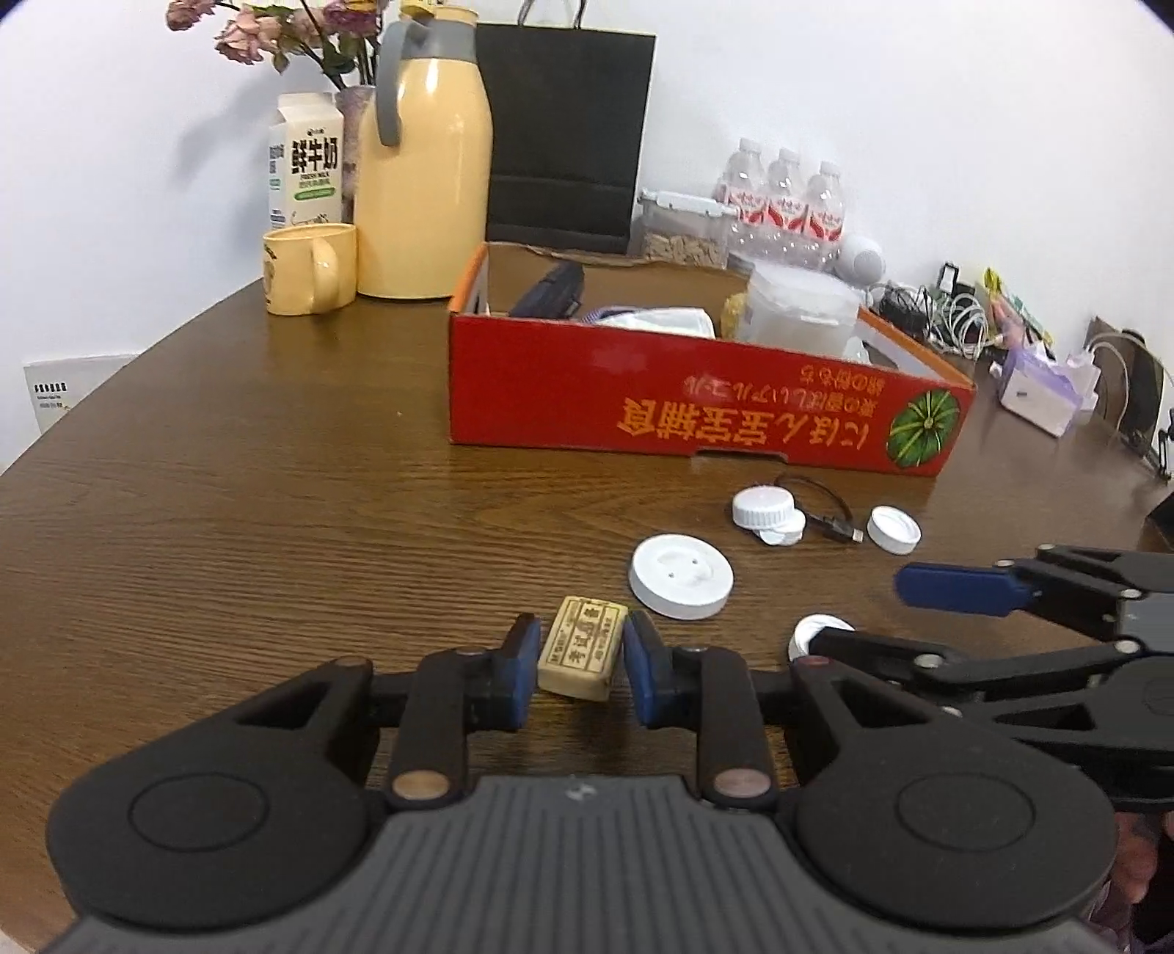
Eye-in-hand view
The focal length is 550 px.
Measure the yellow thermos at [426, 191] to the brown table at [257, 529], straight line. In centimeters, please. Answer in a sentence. The yellow thermos at [426, 191] and the brown table at [257, 529] sit about 37.7 cm from each other.
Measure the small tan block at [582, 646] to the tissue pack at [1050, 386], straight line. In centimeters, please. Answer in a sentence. The small tan block at [582, 646] and the tissue pack at [1050, 386] sit about 65.7 cm from each other.
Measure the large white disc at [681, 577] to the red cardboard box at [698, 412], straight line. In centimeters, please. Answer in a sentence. The large white disc at [681, 577] and the red cardboard box at [698, 412] sit about 10.7 cm from each other.
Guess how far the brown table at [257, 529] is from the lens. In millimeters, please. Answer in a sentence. From where the picture was taken, the brown table at [257, 529] is about 208 mm away.
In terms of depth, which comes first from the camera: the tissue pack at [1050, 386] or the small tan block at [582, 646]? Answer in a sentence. Of the two, the tissue pack at [1050, 386] and the small tan block at [582, 646], the one nearest the camera is the small tan block.
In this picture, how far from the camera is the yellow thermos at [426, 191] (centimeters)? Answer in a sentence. From the viewpoint of this photo, the yellow thermos at [426, 191] is 44.2 cm away.
